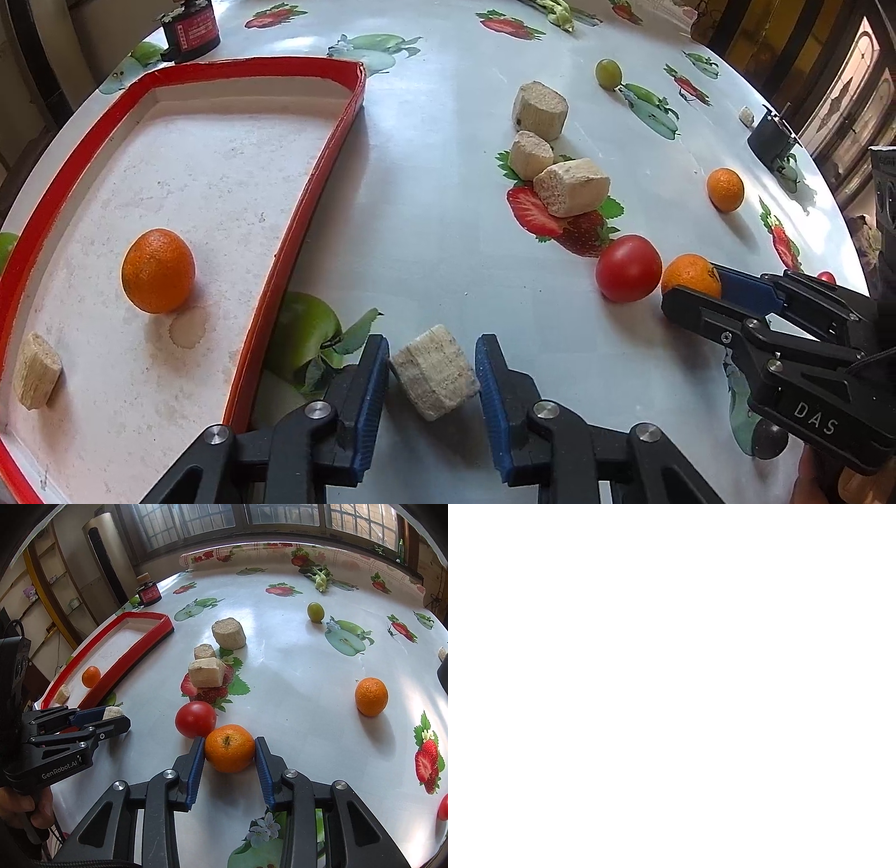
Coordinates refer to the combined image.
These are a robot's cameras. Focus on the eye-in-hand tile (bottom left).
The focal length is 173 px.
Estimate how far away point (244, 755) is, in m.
0.105
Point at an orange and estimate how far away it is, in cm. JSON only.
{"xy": [230, 748], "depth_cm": 10.4}
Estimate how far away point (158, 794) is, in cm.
6.0
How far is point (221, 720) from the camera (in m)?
0.151
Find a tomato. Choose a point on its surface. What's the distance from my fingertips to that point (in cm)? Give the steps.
Where the fingertips would meet: at (230, 744), depth ≈ 12.9 cm
Tomato: at (195, 719), depth ≈ 12.8 cm
Forward = object depth − fingertip depth = 12.8 − 12.9 = -0.1 cm
Right of the fingertips ≈ -2.6 cm
Down from the fingertips ≈ -2.0 cm
Total distance = √(forward² + right² + down²) = √((-0.1)² + (-2.6)² + (-2.0)²) = 3.3 cm
